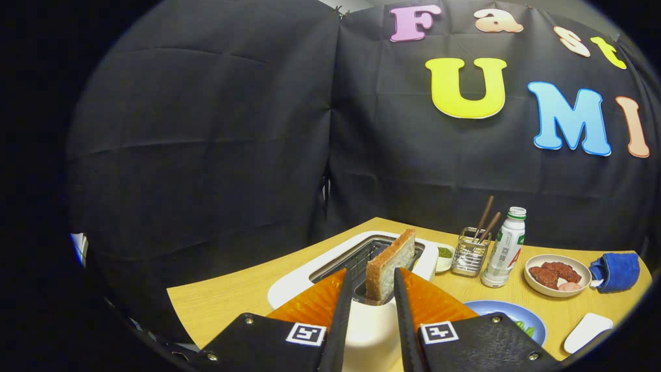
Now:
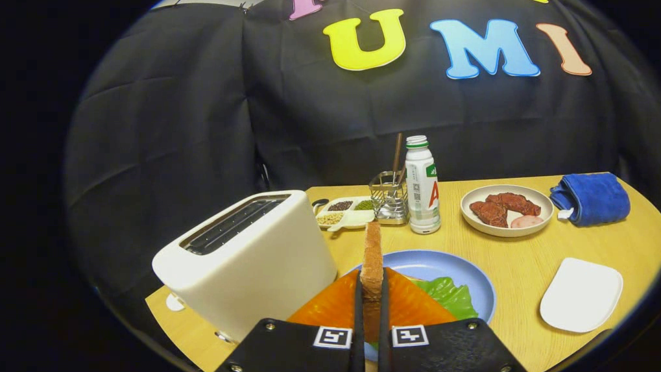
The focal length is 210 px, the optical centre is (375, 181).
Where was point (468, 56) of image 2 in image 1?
[556, 126]
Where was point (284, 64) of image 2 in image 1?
[381, 87]
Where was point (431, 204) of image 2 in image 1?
[509, 265]
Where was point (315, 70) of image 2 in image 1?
[411, 103]
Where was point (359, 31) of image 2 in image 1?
[461, 74]
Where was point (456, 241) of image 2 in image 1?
[517, 295]
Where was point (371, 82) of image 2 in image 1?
[464, 131]
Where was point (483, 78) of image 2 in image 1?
[563, 152]
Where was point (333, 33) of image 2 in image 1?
[436, 69]
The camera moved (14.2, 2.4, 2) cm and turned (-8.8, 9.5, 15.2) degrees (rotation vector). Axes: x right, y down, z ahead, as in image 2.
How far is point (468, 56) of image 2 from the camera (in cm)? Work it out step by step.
In image 1: (556, 126)
Lens distortion: too large to triangulate
Depth ≈ 51.6 cm
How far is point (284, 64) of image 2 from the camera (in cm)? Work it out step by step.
In image 1: (381, 87)
Lens distortion: too large to triangulate
Depth ≈ 65.5 cm
